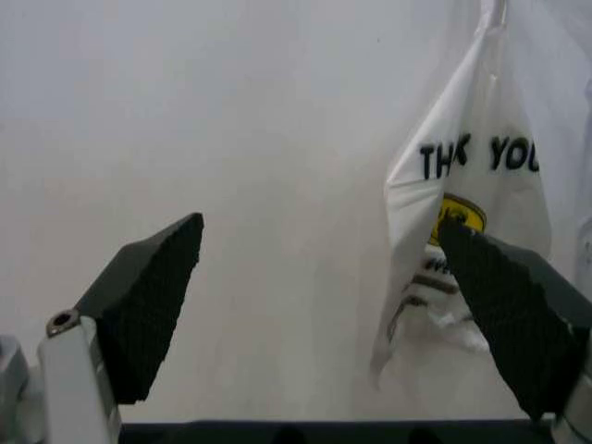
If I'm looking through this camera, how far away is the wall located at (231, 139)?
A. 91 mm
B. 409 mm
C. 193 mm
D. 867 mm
B.
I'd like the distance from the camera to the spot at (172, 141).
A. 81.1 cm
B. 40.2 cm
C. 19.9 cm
B.
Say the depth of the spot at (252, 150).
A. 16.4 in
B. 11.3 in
A.
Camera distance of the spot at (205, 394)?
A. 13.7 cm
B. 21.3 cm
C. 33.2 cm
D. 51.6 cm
D.
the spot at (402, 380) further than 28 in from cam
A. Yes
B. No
B.
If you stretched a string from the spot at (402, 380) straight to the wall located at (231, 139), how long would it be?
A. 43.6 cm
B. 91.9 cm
A.
